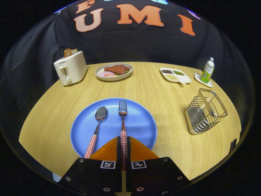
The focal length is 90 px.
- the cream toaster located at (70, 68) camera distance: 32.2 cm.
- 3D dist the cream toaster located at (70, 68) to the round wooden table located at (165, 92): 42.6 cm.
- est. distance point (80, 142) to the blue plate located at (138, 122): 15.6 cm.
- distance from point (123, 78) to point (187, 104): 29.1 cm.
- range to the spoon located at (99, 120): 21.8 cm.
- point (80, 142) camera distance: 16.1 cm.
